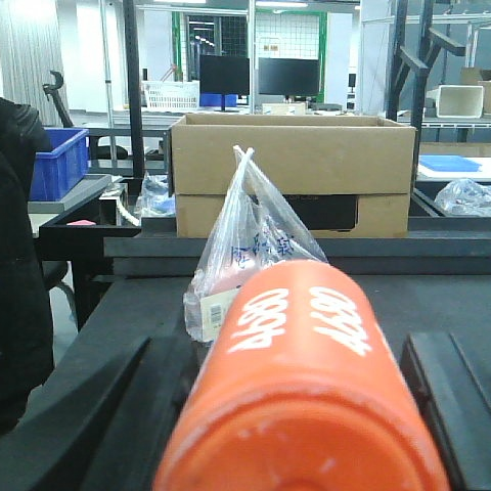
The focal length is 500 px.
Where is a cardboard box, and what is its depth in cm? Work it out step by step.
Position in the image: (319, 159)
Endpoints: (173, 175), (410, 175)
Span in pixels = 410 - 173 = 237 px
Physical span ≈ 44.2 cm
Distance from the camera = focal length · physical span / span in pixels = 500 · 44.2 / 237 = 93.2 cm
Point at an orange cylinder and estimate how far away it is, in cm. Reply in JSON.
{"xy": [301, 404], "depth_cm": 7.9}
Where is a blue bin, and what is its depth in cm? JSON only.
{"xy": [60, 168], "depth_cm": 147.1}
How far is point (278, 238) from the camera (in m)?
0.809
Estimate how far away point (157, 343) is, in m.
0.102
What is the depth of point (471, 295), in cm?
91.2
